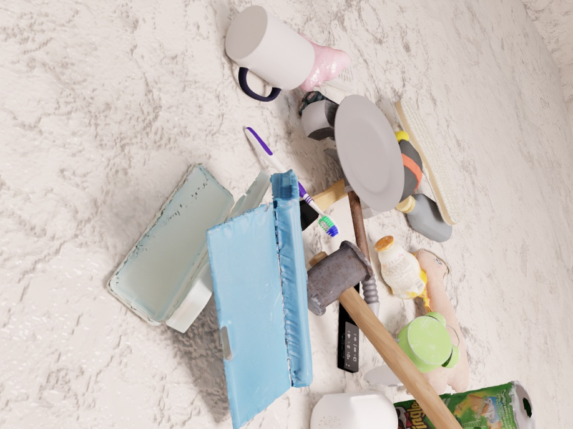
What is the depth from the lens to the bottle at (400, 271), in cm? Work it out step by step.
Edge pixels: (382, 237), (415, 297)
Real span parallel to the image plane ≈ 11.3 cm
Span in the image = √((415 - 382)² + (297 - 237)²) = 68 px
Focal length ≈ 570 px
Distance = focal length · real span / span in the image = 570 · 11.3 / 68 = 94.7 cm
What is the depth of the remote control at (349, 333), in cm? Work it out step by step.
Edge pixels: (340, 301), (340, 368)
Real span parallel to the image plane ≈ 9.7 cm
Span in the image = 368 - 301 = 67 px
Distance = focal length · real span / span in the image = 570 · 9.7 / 67 = 82.5 cm
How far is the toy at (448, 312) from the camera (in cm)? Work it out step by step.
Edge pixels: (431, 251), (443, 393)
Real span parallel to the image plane ≈ 24.5 cm
Span in the image = √((443 - 431)² + (393 - 251)²) = 143 px
Distance = focal length · real span / span in the image = 570 · 24.5 / 143 = 97.7 cm
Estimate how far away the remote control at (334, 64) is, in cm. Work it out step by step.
Edge pixels: (311, 42), (356, 92)
Real span parallel to the image plane ≈ 11.2 cm
Span in the image = √((356 - 311)² + (92 - 42)²) = 67 px
Distance = focal length · real span / span in the image = 570 · 11.2 / 67 = 95.3 cm
